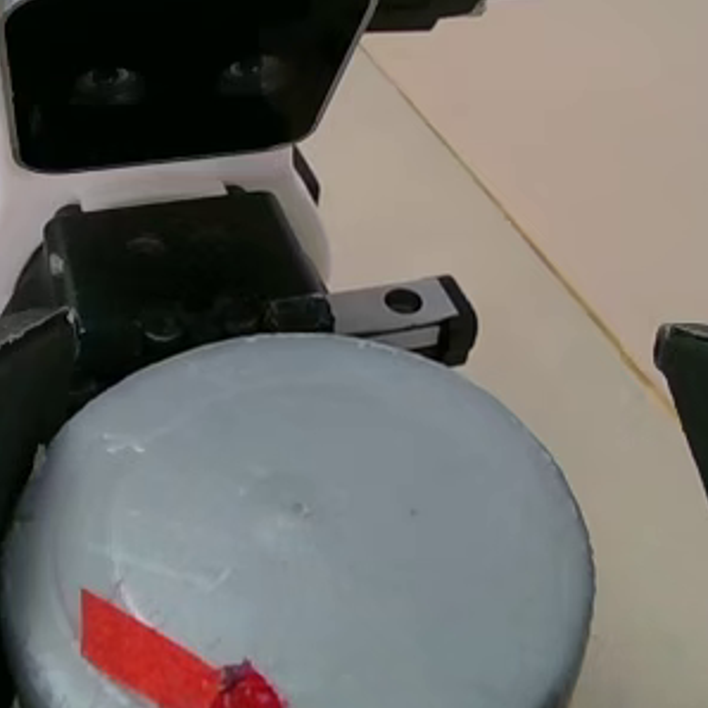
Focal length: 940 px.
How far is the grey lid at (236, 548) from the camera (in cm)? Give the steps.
True size: about 4.8 cm
Edge pixels: (18, 511), (589, 609)
Size in pixels = sqrt((589 - 18)^2 + (609 - 511)^2) = 579 px
Depth = focal length * true size / size in pixels = 940 * 4.8 / 579 = 7.8 cm
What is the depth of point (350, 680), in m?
0.066
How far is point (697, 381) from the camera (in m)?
0.093
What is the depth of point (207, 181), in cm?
13.7
